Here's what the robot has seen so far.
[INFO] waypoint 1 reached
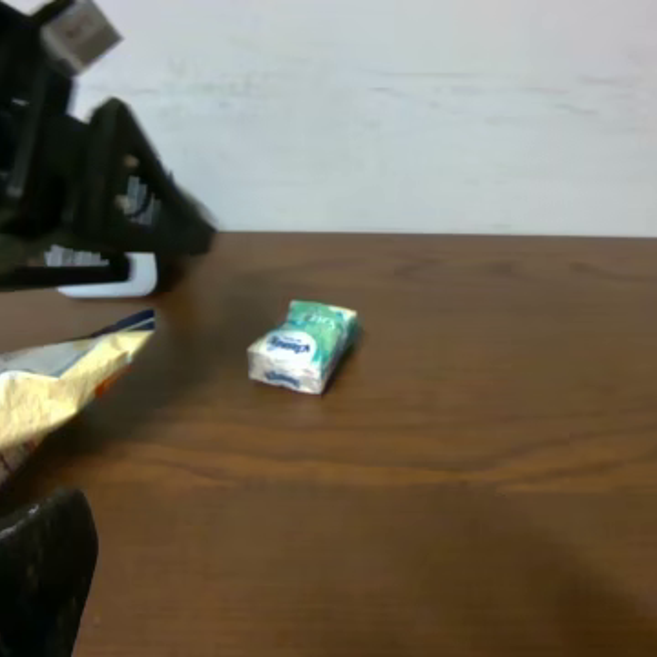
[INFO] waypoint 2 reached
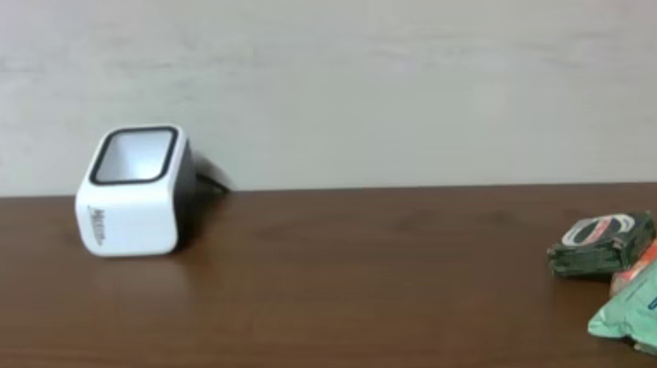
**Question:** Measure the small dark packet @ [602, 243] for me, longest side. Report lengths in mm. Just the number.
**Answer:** 80

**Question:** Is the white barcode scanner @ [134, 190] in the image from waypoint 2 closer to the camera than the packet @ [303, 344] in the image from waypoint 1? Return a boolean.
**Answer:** false

